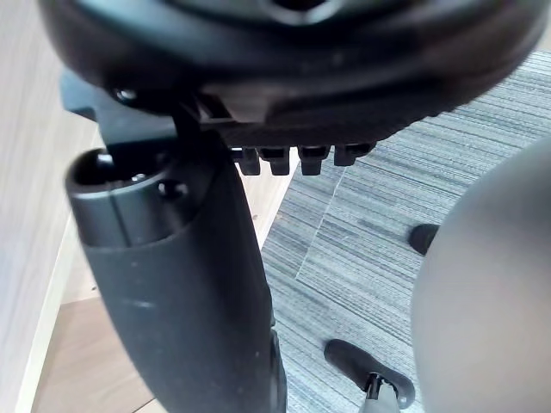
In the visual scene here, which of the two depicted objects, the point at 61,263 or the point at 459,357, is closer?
the point at 459,357

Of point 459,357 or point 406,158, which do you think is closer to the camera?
point 459,357

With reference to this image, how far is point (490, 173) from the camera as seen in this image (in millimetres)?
87

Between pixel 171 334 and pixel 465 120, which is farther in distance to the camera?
pixel 465 120

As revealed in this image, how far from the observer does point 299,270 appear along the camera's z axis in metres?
0.64

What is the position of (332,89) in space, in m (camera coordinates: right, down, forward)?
(0.010, -0.023, 0.049)

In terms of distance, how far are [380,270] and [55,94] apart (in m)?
0.60

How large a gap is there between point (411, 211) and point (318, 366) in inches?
16.32

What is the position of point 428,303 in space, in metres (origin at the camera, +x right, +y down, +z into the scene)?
(0.052, 0.034, 0.092)

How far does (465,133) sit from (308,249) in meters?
0.41

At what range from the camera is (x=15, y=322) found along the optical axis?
0.927ft

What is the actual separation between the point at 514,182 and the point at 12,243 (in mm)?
439

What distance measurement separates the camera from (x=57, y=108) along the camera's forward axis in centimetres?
27.1

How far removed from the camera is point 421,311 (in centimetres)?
10.8

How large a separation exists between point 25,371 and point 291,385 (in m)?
0.53

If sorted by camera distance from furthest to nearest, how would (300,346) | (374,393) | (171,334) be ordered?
(300,346)
(374,393)
(171,334)

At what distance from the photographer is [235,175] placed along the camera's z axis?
0.07 metres

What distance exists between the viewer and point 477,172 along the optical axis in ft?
1.68

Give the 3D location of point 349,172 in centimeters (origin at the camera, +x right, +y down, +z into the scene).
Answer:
(15.9, -8.7, 60.7)

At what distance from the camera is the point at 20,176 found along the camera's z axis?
0.959 ft

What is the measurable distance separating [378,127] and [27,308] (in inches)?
15.28

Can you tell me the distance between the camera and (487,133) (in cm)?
51.1

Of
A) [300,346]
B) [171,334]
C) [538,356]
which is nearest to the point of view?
[171,334]
